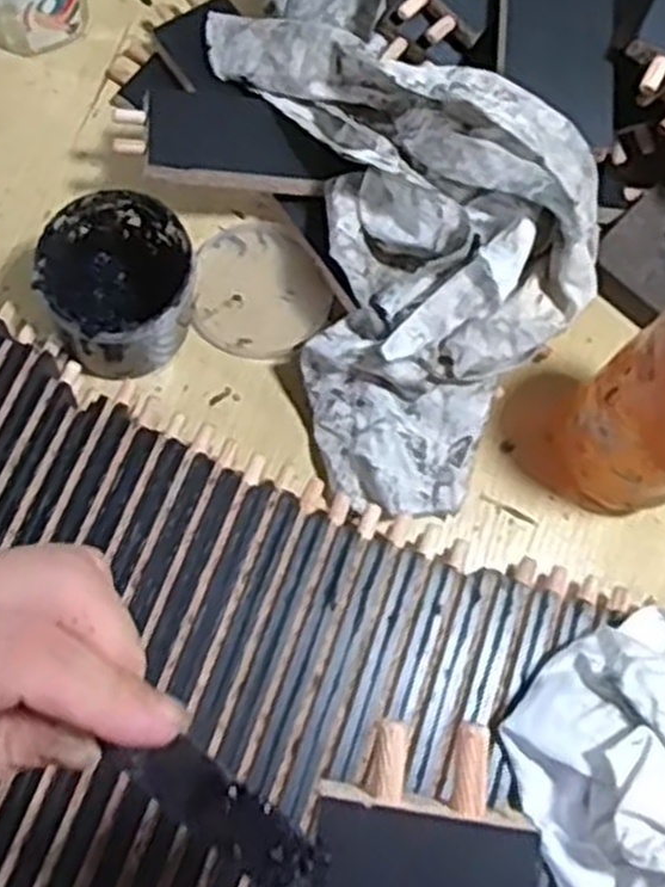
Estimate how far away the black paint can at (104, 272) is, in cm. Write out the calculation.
Edge pixels: (116, 188), (116, 379)
Real size ≈ 10.2 cm
Apparent size = 379 - 188 = 191 px
Focal length ≈ 950 px
Depth = focal length * real size / apparent size = 950 * 10.2 / 191 = 50.7 cm
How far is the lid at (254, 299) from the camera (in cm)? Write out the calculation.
Edge pixels: (265, 220), (265, 362)
Real size ≈ 8.2 cm
Apparent size = 362 - 220 = 142 px
Depth = focal length * real size / apparent size = 950 * 8.2 / 142 = 54.9 cm
